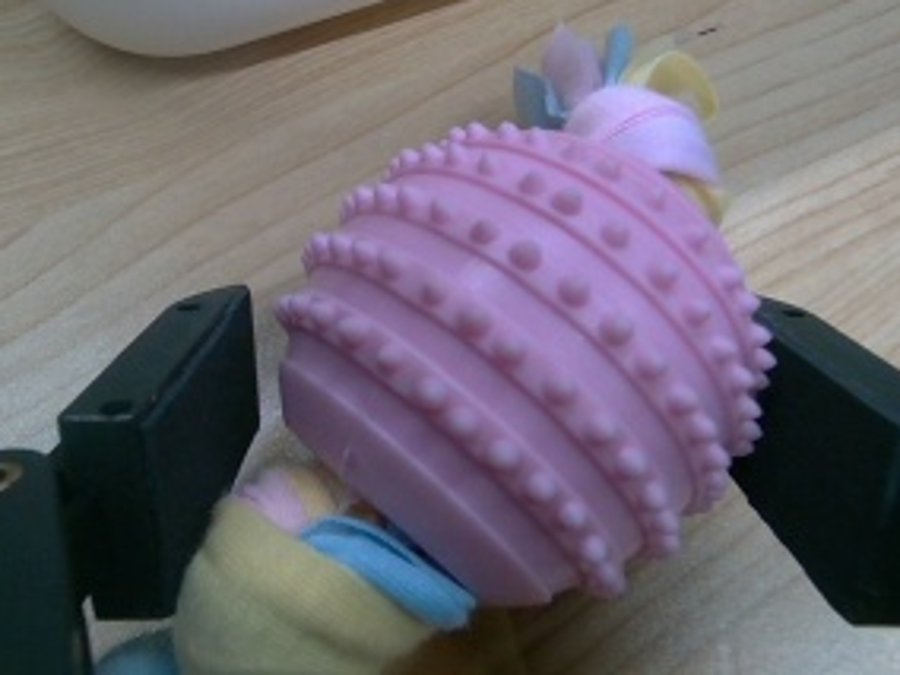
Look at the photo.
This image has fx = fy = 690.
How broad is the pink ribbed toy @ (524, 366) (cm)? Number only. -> 4.6
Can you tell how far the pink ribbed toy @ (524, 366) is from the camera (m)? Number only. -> 0.056
